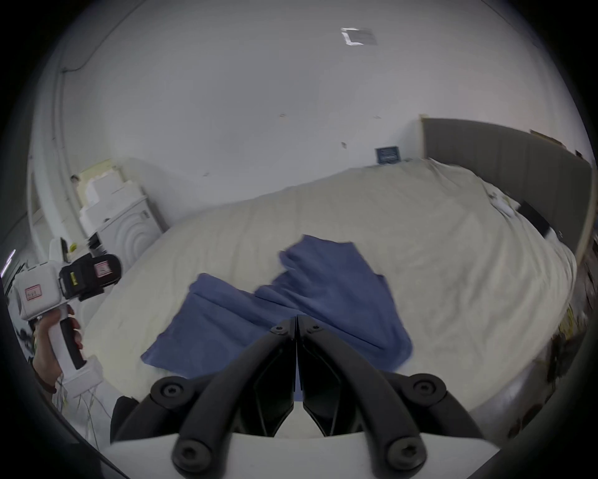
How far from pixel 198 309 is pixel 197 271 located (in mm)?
193

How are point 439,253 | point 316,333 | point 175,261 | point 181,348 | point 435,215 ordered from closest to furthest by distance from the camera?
point 316,333 < point 181,348 < point 439,253 < point 435,215 < point 175,261

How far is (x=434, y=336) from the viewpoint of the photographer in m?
0.211

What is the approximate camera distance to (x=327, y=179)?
3.303 ft

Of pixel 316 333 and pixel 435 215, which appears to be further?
pixel 435 215

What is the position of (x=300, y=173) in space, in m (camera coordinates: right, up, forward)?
(0.005, 0.449, 1.149)

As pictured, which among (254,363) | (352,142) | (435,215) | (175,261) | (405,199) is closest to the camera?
(254,363)

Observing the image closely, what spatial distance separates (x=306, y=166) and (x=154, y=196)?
52.20 inches

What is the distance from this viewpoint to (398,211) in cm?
52.4

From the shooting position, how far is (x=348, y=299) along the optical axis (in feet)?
1.044

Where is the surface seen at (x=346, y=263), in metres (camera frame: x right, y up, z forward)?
(0.107, -0.053, 0.395)

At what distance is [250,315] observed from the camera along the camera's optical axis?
33.5cm

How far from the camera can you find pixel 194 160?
1068mm

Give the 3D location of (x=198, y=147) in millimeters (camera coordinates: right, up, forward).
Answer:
(-713, 659, 1019)

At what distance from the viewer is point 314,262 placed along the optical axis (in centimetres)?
42.3

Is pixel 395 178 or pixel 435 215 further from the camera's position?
pixel 395 178

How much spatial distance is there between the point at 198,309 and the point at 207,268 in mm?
183

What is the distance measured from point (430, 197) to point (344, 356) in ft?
2.289

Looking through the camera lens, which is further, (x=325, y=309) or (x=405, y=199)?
(x=405, y=199)

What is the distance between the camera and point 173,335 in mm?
328

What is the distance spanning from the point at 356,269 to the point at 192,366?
40.6cm

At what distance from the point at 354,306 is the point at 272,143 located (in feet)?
3.564

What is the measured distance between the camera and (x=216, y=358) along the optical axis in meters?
0.264
